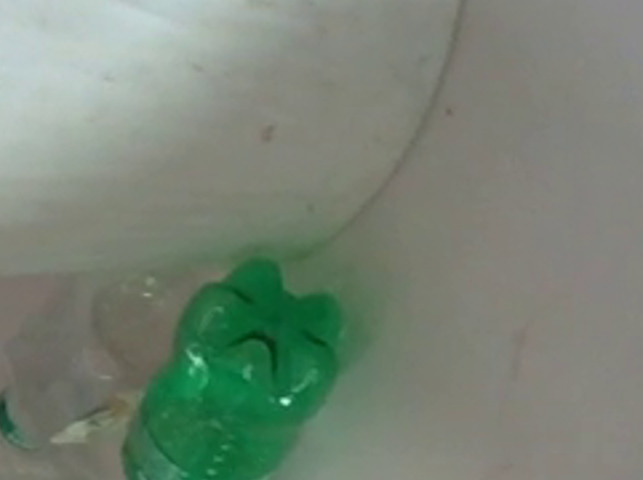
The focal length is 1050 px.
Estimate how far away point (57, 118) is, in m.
0.284
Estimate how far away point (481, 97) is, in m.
0.359
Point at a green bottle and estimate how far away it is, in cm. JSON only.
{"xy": [252, 366], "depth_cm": 36.3}
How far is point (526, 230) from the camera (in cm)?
34.7
